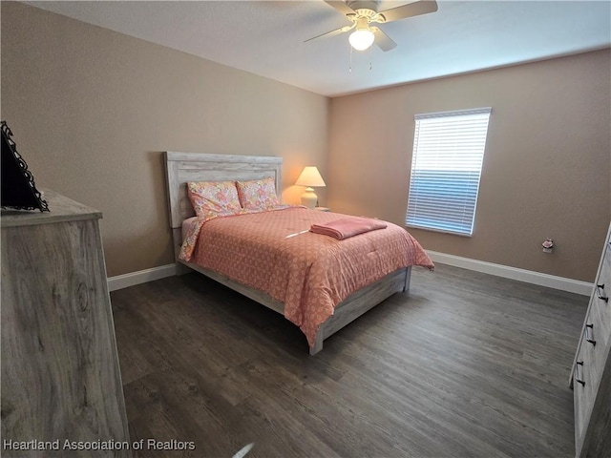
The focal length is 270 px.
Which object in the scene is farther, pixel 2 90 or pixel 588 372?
pixel 2 90

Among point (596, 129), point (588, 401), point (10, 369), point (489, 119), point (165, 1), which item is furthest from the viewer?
point (489, 119)

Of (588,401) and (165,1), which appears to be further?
(165,1)

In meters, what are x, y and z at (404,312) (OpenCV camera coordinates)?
(0.89, 0.76, 2.48)

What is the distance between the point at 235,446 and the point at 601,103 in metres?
4.11

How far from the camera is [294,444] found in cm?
128

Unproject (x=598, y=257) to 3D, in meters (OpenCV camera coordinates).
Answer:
(2.98, 0.29, 2.80)

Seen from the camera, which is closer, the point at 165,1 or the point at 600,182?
the point at 165,1

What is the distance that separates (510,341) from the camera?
2084 millimetres

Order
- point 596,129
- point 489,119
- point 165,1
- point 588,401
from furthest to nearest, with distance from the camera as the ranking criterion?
point 489,119 → point 596,129 → point 165,1 → point 588,401

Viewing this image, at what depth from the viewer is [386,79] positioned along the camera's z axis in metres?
3.63

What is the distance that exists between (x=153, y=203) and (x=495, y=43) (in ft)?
12.1

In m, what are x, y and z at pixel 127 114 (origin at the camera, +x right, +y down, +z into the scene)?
(-1.72, -1.10, 2.65)

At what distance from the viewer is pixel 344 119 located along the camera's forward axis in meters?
4.59

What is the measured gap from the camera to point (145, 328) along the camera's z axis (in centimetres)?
214

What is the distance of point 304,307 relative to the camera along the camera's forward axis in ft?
5.99

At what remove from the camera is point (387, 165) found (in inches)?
164

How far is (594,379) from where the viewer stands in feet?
3.97

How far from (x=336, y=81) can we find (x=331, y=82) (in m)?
0.08

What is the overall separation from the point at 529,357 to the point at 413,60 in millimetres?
2930

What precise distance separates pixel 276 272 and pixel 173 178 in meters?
1.80

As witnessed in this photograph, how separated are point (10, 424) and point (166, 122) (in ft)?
9.04

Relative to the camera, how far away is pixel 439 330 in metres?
2.21
